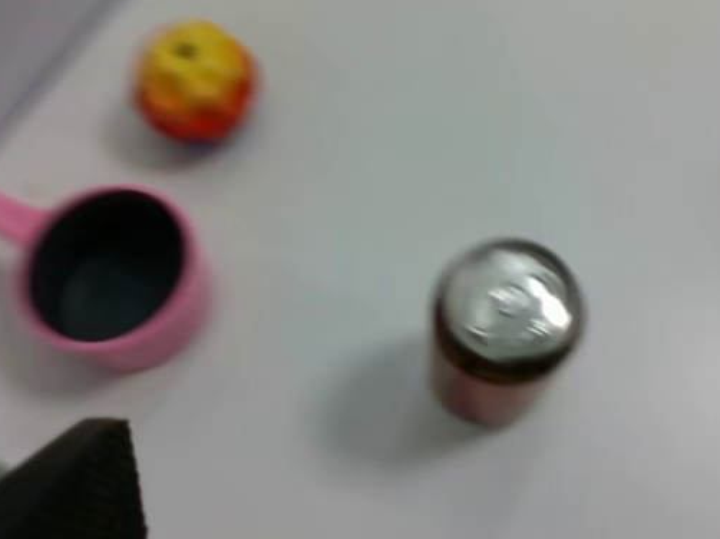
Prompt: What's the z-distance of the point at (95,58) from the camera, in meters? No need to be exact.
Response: That's 0.54 m.

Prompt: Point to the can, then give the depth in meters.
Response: (508,328), 0.35 m

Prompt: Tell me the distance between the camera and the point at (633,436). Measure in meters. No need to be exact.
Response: It's 0.43 m away.

